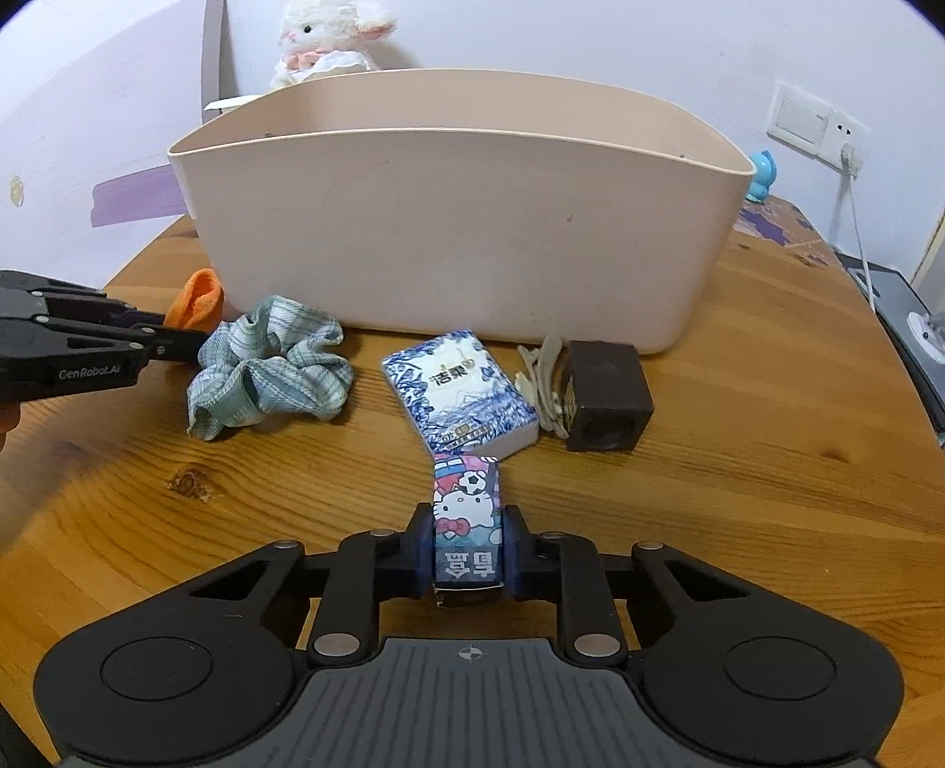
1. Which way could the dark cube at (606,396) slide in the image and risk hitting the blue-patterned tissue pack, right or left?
Left
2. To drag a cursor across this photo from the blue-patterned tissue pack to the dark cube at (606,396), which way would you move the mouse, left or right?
Right
